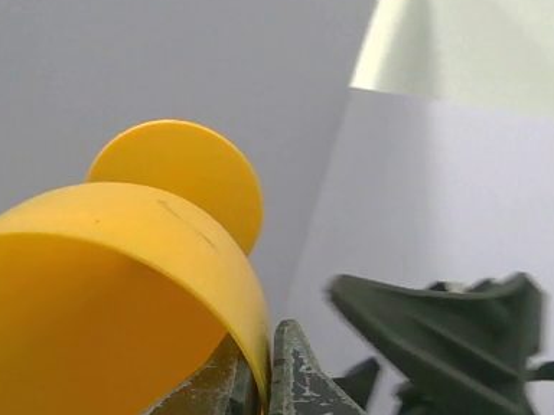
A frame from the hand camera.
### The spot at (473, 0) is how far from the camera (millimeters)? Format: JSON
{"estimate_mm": 1094}

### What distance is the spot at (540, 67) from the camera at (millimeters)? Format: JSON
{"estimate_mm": 1001}

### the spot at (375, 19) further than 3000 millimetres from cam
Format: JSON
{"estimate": false}

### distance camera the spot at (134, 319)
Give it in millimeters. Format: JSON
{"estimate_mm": 176}

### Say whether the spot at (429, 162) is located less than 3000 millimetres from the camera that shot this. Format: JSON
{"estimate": true}

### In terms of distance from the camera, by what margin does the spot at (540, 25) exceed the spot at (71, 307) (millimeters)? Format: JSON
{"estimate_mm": 852}

